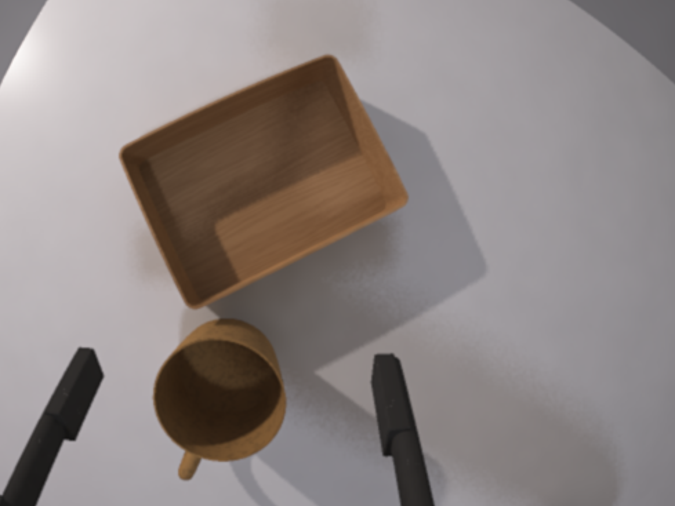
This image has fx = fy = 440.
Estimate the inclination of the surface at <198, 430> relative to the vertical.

0°

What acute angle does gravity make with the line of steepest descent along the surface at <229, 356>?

90°

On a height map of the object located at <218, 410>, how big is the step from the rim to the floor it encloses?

7 cm

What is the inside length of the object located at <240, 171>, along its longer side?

15 cm

